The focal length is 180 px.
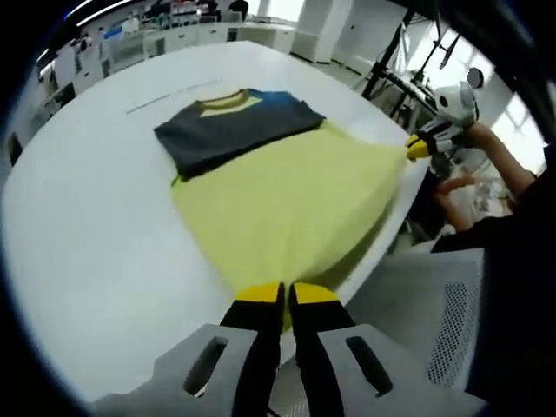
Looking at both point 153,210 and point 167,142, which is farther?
point 167,142

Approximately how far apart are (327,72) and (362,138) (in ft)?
12.039

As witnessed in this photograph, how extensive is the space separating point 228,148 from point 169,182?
0.345 ft

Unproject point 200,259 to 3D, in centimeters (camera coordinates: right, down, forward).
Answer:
(-10.0, 6.4, 19.2)

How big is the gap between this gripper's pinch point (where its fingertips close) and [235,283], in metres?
0.087

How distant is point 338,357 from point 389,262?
0.248m

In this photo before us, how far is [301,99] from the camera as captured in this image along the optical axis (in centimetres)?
43.5

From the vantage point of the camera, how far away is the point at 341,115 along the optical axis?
0.440 metres

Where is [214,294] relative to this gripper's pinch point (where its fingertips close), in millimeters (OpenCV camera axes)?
(-77, 49, 52)

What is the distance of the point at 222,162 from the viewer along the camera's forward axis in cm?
26.0

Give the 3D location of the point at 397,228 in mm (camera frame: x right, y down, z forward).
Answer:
(200, 45, 286)

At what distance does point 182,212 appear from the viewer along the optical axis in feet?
0.700

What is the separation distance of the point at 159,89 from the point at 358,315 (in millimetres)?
666

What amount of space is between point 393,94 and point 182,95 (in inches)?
85.36

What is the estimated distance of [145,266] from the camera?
16.6 centimetres

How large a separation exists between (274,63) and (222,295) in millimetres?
762

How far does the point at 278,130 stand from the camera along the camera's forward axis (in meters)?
0.322

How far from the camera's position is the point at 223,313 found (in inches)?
6.62

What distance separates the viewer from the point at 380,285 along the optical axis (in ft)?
0.696

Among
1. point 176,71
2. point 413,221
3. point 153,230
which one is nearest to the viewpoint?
point 153,230

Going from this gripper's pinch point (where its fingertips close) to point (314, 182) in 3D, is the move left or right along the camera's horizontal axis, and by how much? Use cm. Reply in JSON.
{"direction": "right", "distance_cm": 4.4}

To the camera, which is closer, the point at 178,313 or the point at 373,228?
the point at 178,313

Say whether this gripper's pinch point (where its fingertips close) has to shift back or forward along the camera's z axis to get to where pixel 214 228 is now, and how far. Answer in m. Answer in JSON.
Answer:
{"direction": "forward", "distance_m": 0.087}

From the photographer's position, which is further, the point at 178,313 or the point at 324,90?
the point at 324,90

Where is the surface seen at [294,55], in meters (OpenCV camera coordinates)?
(0.208, -3.427, 3.229)

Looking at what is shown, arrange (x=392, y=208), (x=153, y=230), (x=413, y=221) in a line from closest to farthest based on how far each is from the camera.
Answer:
(x=153, y=230), (x=392, y=208), (x=413, y=221)

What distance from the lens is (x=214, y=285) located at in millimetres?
181
